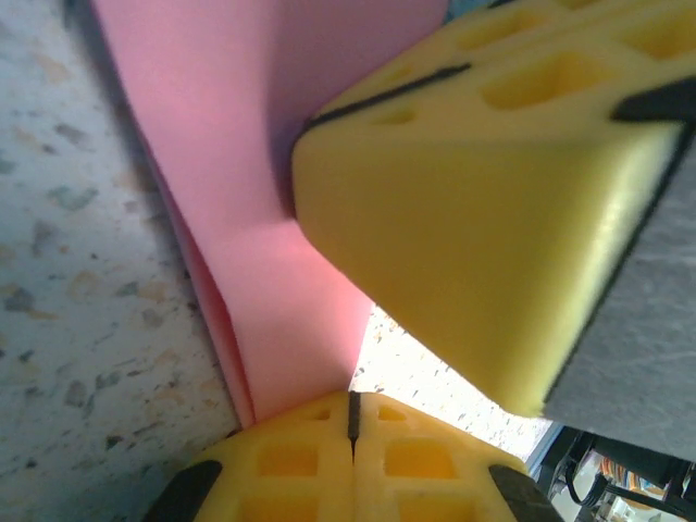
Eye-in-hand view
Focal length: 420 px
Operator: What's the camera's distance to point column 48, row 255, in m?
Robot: Estimated at 0.044 metres.
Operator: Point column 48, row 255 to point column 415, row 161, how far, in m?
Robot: Around 0.039 metres.
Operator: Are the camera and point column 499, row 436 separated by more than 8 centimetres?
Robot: yes
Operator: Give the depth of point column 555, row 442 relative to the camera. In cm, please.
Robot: Somewhere near 32.6 centimetres.
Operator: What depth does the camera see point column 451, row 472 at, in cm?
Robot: Maybe 6.6 centimetres.
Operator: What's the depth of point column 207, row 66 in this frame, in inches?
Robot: Depth: 1.9 inches.
